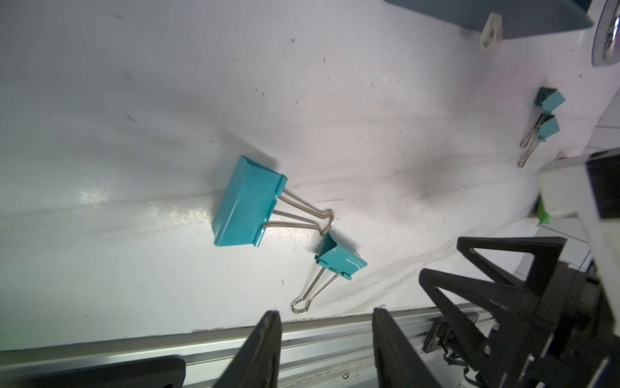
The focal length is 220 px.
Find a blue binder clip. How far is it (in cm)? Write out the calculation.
Pixel: (336, 257)
Opposite edges: (291, 306), (350, 247)
Size in the image = √((350 - 291)² + (306 - 247)²) = 83 px
True size ≈ 8.1 cm
Distance from the camera = focal length · true size / size in the image = 220 · 8.1 / 83 = 21.5 cm
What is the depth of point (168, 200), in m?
0.130
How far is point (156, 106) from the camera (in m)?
0.113
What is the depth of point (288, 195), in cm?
16.9
